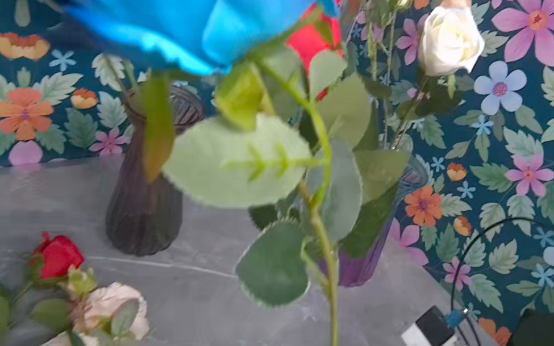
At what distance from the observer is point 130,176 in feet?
1.695

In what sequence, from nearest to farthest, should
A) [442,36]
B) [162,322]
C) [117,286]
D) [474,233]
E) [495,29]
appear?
1. [442,36]
2. [117,286]
3. [162,322]
4. [495,29]
5. [474,233]

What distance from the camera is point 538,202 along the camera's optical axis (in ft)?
2.048

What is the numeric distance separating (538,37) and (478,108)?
0.484 ft

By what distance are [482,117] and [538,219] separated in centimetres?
19.5

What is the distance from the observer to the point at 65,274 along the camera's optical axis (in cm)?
47.5

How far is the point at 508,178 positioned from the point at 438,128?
0.524 ft

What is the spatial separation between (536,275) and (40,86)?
869 millimetres

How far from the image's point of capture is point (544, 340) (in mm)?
296

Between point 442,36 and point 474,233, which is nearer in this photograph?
point 442,36

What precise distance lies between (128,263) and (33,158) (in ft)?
0.837

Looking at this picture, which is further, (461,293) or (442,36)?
(461,293)

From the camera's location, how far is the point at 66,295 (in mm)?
496

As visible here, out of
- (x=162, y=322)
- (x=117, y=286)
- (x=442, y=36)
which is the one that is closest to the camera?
(x=442, y=36)

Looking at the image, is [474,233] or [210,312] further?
[474,233]

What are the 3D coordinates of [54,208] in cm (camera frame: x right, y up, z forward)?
(-31.6, -4.7, 58.9)

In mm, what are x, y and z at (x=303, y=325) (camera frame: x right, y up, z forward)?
(41, -208, 563)

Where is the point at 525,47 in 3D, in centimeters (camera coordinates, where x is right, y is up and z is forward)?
(42.5, 20.0, 59.9)

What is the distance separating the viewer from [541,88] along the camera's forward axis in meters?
0.591

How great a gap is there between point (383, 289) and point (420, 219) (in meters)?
0.212

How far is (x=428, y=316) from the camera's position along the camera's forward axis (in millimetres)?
381

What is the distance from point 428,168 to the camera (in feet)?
2.554

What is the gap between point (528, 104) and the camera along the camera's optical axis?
2.003 feet
